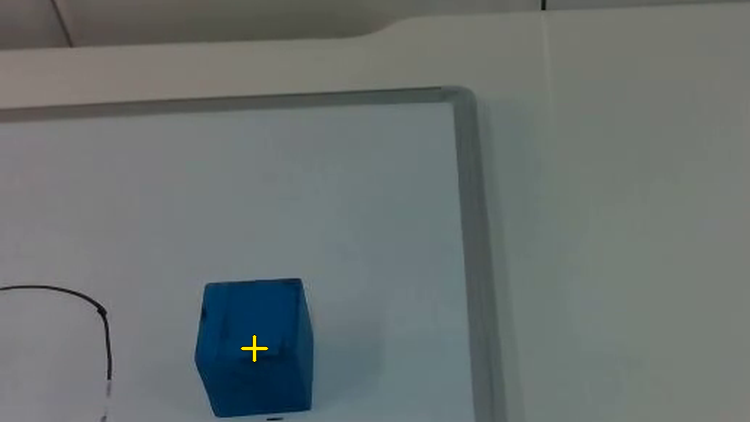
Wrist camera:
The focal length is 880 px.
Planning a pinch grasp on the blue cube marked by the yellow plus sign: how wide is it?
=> 5.8cm
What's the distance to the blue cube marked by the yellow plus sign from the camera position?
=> 41.7cm
